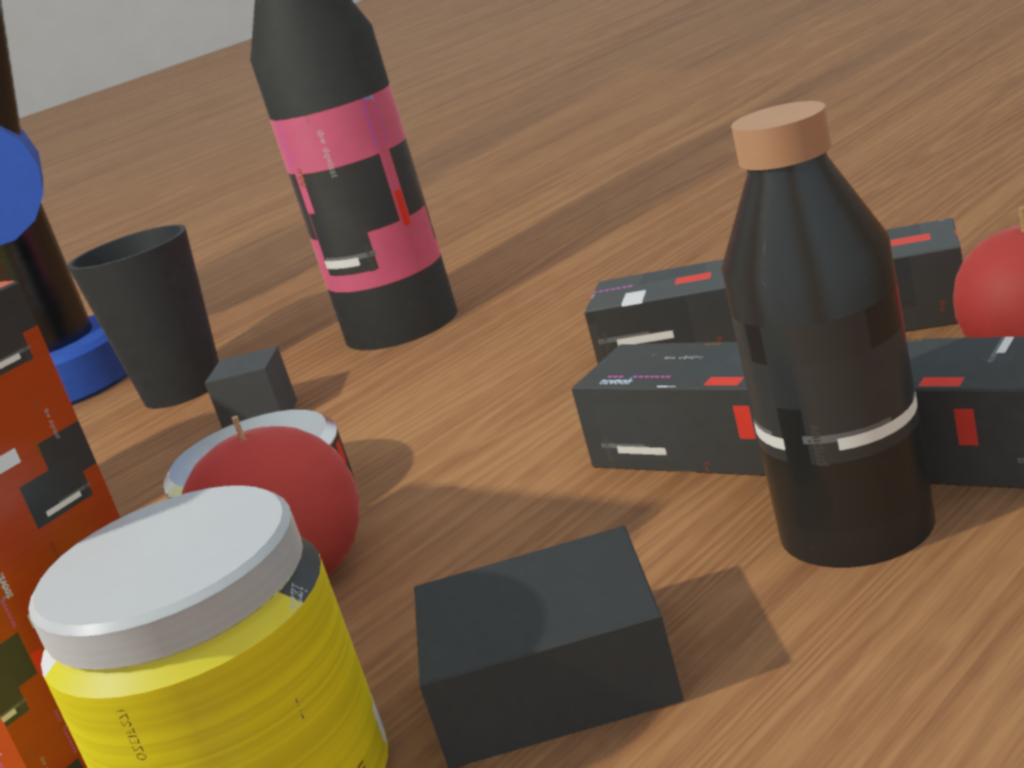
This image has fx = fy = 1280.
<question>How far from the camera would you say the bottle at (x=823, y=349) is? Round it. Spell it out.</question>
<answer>Forty-one centimetres.</answer>
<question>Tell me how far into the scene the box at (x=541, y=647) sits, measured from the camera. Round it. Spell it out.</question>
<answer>Thirty-nine centimetres.</answer>
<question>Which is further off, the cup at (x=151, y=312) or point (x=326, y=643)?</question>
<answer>The cup at (x=151, y=312).</answer>
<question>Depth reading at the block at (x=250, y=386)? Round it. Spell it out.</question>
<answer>Seventy-one centimetres.</answer>
